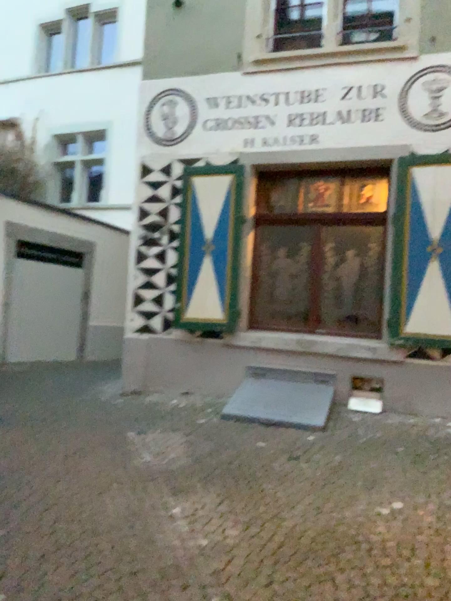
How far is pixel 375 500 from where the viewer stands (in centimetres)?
315

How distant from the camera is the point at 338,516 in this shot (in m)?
2.94

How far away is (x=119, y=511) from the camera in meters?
2.91

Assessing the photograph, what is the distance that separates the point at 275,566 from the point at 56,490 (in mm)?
1442

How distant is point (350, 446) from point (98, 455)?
203 centimetres

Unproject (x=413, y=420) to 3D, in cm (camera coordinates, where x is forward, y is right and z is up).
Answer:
(485, 182, -122)

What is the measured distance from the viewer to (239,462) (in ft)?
12.5

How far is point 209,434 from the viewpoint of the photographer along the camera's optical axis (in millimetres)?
4480

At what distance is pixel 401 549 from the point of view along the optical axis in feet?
8.44

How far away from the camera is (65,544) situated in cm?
247

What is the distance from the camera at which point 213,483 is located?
11.2ft

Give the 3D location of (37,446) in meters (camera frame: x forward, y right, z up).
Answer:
(3.84, -1.43, -1.16)

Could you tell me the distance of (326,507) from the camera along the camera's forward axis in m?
3.06

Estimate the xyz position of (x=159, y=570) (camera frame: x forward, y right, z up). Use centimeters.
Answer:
(234, -30, -129)
